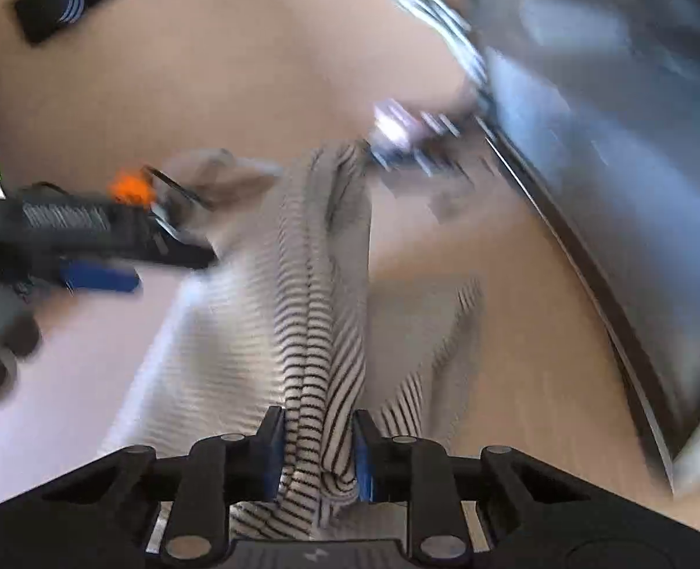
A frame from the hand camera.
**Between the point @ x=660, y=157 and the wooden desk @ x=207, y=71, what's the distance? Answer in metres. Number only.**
0.440

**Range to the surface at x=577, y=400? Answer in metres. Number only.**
0.197

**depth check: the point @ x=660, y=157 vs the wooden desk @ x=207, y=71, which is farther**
wooden desk

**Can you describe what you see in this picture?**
Black gripper jaws are pinching a striped cloth over a tan surface, with another dark gripper or tool at the left, a large dark glossy object at the right, and some blurry items behind.

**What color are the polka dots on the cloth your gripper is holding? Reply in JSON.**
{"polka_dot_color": null, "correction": "The cloth has dark and light stripes, not polka dots."}

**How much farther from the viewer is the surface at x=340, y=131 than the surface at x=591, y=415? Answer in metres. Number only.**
0.278

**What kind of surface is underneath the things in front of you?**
It is a plain, light tan surface that looks like a tabletop.

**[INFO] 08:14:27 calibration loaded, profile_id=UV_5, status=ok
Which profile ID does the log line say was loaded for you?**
UV_5

